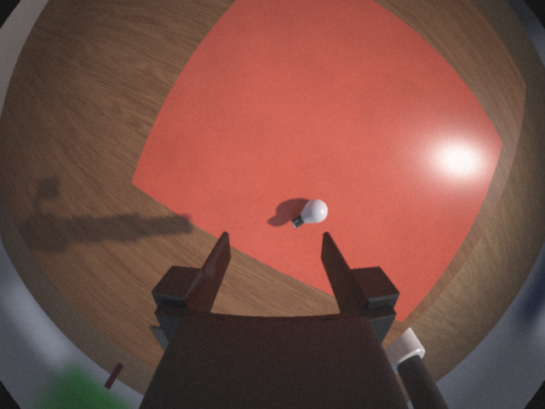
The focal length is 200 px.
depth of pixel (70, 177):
8.3 in.
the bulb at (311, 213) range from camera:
7.5 in.
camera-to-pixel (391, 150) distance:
7.6 in.
